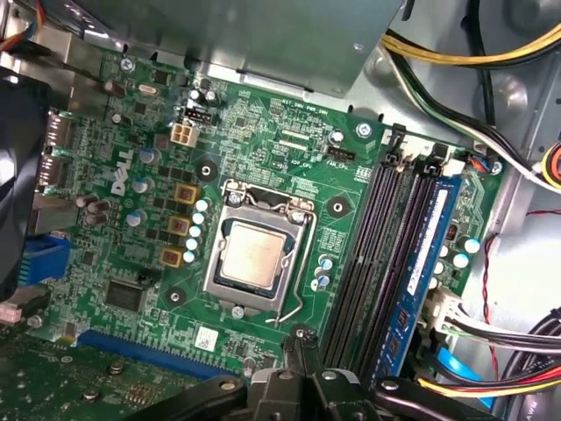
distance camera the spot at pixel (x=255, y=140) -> ~7.5in
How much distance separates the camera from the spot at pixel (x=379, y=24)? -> ~3.9in
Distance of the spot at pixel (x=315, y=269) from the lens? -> ~7.7in
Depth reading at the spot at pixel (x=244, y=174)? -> ~7.6in
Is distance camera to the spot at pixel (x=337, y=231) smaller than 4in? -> Nope
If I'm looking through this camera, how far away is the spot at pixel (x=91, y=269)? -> ~8.0in
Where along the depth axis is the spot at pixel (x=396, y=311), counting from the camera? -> ~7.3in
